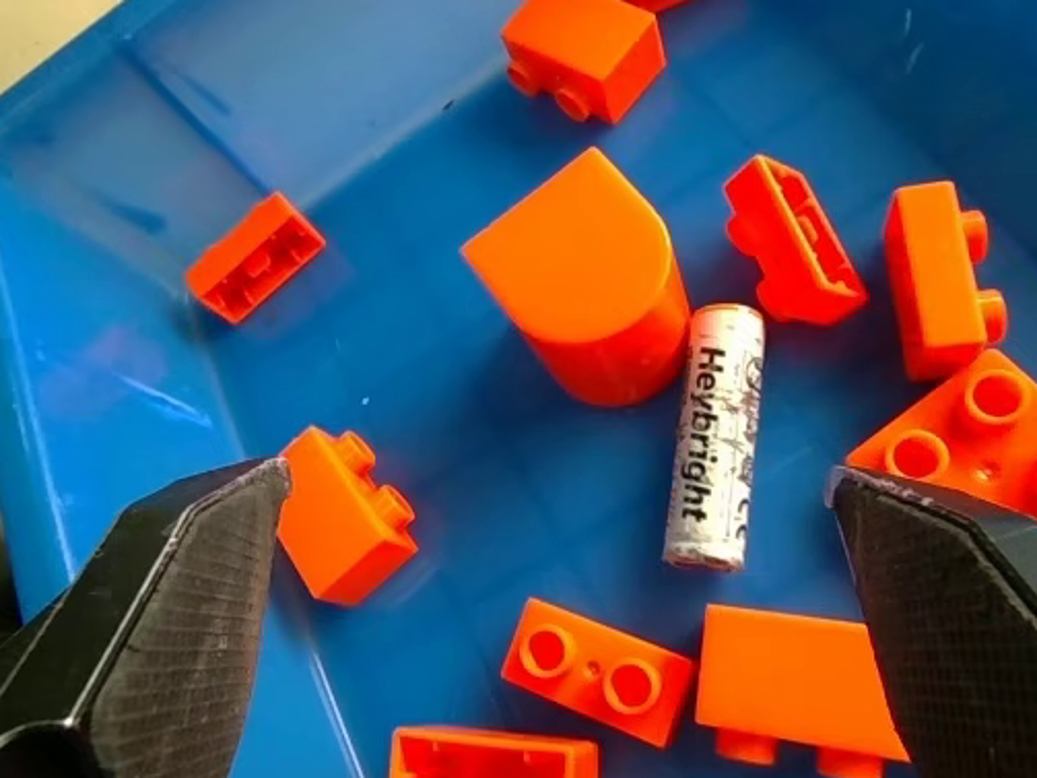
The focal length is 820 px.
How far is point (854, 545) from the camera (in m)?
0.097
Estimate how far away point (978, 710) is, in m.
0.070
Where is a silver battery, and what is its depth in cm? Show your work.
Pixel: (724, 374)
Endpoints: (702, 565), (734, 305)
Apparent size = √((734 - 702)² + (565 - 305)²) = 262 px
Real size ≈ 4.6 cm
Distance from the camera = focal length × real size / apparent size = 820 × 4.6 / 262 = 14.4 cm
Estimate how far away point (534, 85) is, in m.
0.195
